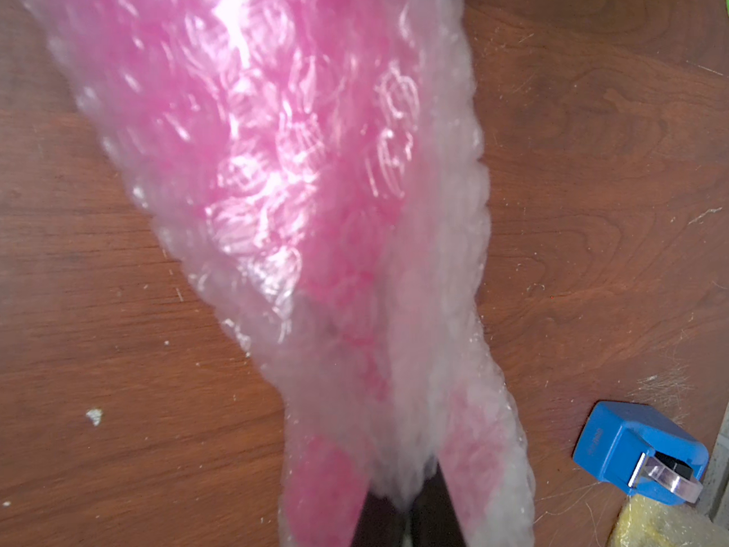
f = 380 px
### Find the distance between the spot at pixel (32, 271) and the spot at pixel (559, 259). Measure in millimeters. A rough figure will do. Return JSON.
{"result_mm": 235}

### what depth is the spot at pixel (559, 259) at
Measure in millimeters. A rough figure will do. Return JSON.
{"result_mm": 216}

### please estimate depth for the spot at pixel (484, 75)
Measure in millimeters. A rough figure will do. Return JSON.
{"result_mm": 160}

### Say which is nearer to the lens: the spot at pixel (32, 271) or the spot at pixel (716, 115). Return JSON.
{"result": "spot at pixel (32, 271)"}

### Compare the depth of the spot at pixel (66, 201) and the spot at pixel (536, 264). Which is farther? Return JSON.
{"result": "spot at pixel (536, 264)"}

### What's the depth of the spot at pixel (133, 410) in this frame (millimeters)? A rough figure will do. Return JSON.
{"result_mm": 154}

